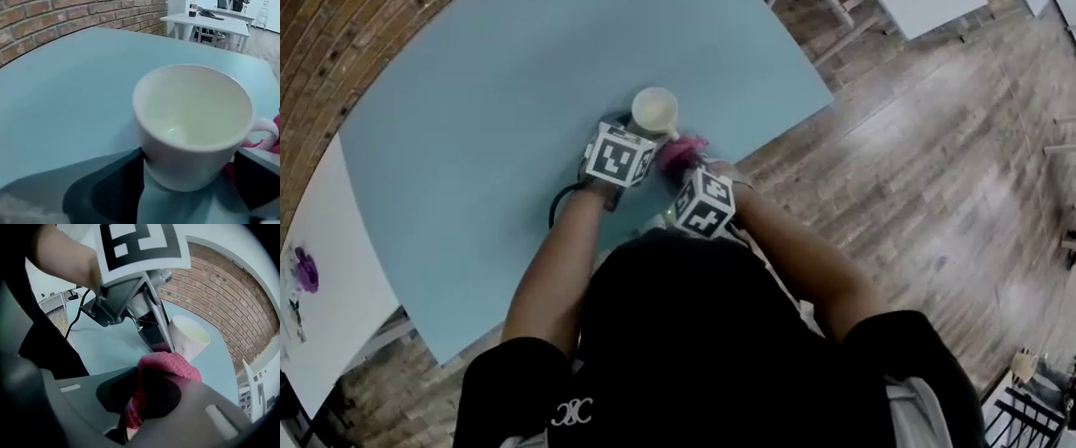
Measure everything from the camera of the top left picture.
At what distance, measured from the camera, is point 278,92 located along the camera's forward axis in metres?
0.183

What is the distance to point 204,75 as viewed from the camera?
0.098 m

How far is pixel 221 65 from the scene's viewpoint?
10.62 inches

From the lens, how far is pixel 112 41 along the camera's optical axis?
0.431 meters

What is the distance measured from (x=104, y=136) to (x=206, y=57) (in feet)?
1.007

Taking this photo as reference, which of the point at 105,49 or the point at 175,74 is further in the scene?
the point at 105,49

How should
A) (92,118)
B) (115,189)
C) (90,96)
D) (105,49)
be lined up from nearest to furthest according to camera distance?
1. (115,189)
2. (92,118)
3. (90,96)
4. (105,49)

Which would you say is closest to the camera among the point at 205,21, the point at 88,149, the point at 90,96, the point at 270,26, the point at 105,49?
the point at 88,149

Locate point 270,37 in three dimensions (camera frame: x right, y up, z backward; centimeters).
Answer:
(380.4, 215.9, -233.7)

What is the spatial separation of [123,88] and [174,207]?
0.649ft

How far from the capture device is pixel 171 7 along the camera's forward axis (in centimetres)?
99.8

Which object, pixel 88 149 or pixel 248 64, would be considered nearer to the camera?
pixel 88 149

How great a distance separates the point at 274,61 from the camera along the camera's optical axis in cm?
150.5

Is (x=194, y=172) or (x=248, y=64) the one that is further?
(x=248, y=64)

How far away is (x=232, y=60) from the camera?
0.925ft

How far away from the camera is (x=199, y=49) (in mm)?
343

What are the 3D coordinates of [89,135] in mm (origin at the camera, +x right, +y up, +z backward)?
(-67, -31, -188)

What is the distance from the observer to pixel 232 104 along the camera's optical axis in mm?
91

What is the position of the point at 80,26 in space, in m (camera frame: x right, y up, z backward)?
(-0.305, 0.384, -0.568)

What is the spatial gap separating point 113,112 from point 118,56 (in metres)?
0.198

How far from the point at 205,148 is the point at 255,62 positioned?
37.6 cm

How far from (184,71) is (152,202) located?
128 millimetres

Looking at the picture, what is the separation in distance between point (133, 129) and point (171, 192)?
90 mm
